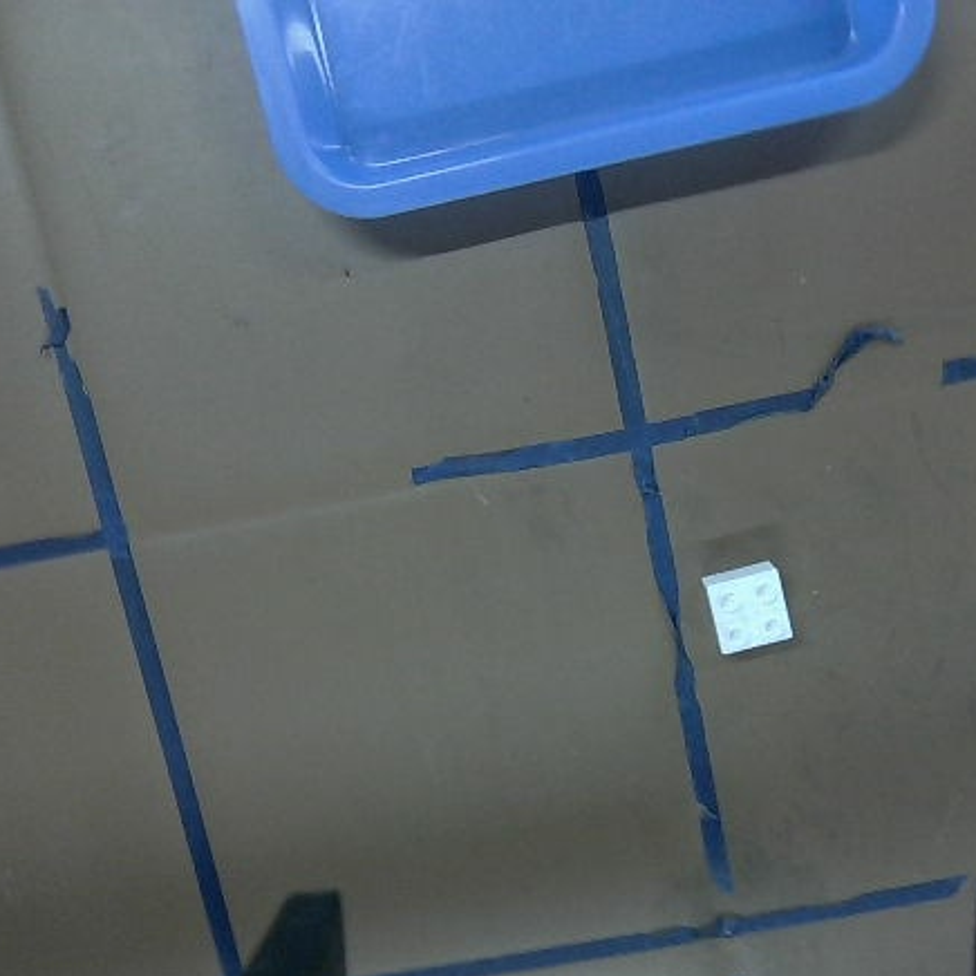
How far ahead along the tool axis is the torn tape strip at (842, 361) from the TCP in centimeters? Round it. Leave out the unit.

31

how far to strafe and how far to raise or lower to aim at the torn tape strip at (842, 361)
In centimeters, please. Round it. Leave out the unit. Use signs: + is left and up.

(-10, +10)

